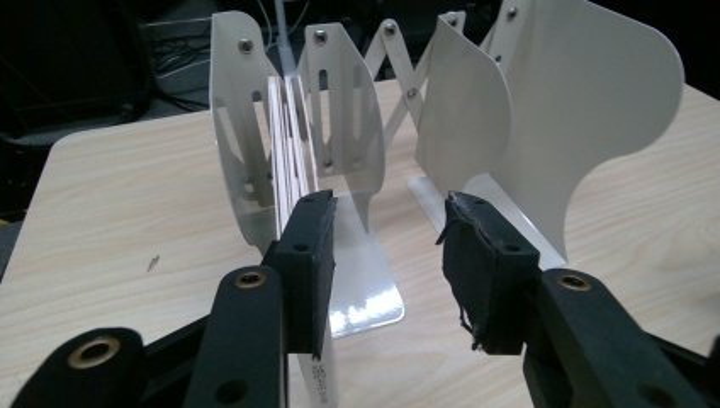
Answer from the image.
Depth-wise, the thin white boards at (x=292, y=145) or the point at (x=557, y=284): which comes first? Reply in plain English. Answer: Measured from the camera, the closer of the thin white boards at (x=292, y=145) and the point at (x=557, y=284) is the point at (x=557, y=284).
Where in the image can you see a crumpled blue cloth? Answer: This image doesn't seem to have a crumpled blue cloth in it.
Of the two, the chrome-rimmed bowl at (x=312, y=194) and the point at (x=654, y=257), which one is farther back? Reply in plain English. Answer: I don't see a chrome-rimmed bowl.
